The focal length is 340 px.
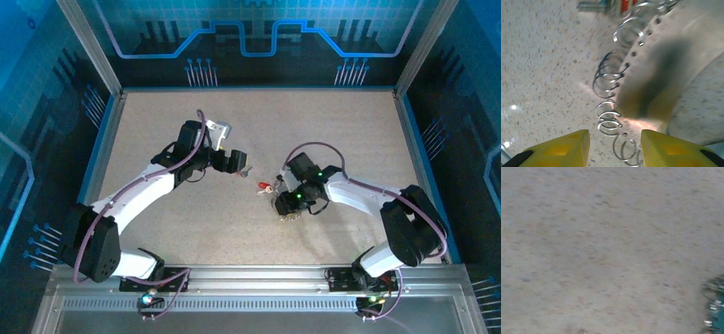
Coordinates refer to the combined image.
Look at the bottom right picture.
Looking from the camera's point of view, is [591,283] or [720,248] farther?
[720,248]

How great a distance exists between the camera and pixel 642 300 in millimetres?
289

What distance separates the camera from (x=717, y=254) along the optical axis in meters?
0.34

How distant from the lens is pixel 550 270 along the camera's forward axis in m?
0.28

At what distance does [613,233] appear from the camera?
313 millimetres

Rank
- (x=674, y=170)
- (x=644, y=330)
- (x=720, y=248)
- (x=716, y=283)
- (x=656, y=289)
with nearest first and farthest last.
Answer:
(x=644, y=330)
(x=656, y=289)
(x=716, y=283)
(x=720, y=248)
(x=674, y=170)

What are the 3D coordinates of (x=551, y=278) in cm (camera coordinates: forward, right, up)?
(27.5, -4.9, -2.3)

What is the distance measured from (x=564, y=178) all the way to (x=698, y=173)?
15.2 cm

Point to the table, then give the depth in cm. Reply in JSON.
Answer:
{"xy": [515, 182], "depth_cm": 30.8}

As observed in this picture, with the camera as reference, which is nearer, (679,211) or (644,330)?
(644,330)

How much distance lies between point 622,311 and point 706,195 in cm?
17.2

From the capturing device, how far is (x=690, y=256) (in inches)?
12.87

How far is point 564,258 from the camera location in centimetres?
28.7

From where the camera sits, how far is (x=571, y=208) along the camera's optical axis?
0.31 metres

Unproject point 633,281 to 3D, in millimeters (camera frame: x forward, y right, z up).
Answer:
(296, 18, -27)

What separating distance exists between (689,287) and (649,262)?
4.4cm

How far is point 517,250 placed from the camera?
27.8 cm

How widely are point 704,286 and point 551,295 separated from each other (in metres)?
0.14
